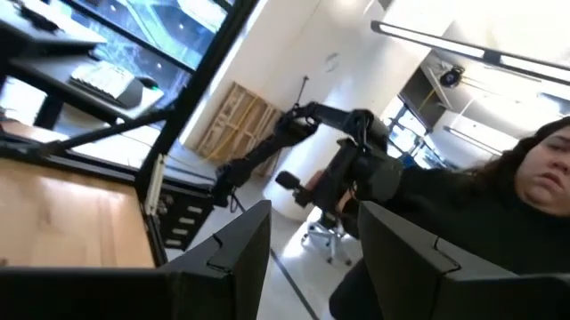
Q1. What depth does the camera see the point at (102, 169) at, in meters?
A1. 0.699 meters

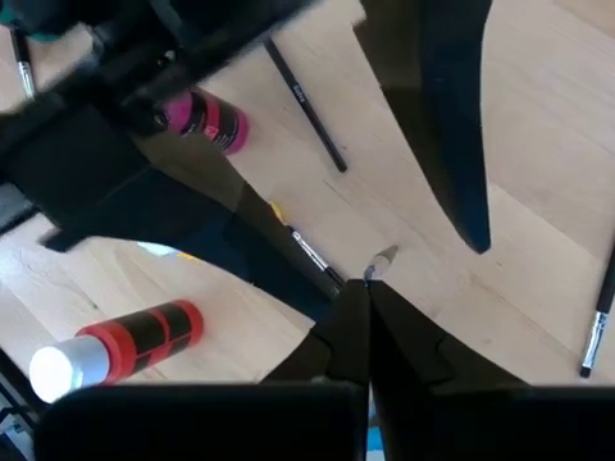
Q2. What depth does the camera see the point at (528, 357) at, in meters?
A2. 0.221 meters

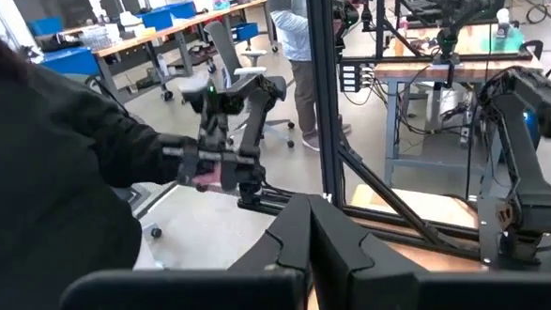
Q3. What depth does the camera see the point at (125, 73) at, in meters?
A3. 3.634 meters

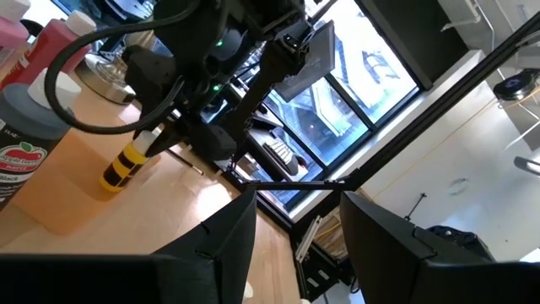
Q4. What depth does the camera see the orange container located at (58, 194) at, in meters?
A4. 0.335 meters

